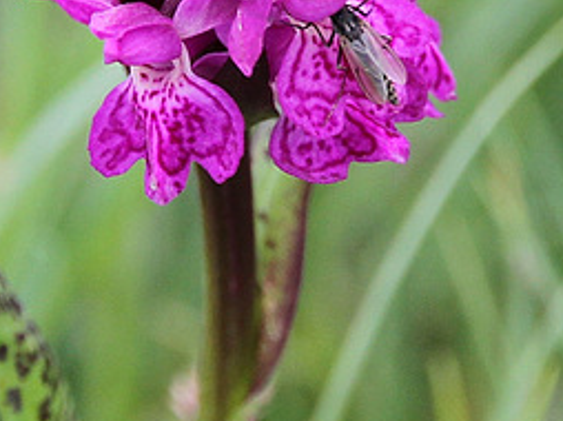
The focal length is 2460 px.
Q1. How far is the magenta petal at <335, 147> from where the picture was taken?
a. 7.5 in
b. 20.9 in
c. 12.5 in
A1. a

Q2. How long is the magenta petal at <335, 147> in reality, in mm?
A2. 11 mm

